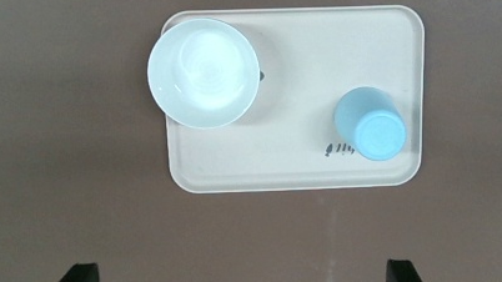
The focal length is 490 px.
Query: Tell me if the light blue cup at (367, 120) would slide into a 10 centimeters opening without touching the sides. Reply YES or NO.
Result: YES
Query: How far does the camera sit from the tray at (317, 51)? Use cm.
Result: About 57 centimeters.
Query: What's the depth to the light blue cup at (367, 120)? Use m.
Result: 0.50 meters or so.
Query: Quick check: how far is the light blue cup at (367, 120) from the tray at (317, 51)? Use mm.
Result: Roughly 113 millimeters in a straight line.
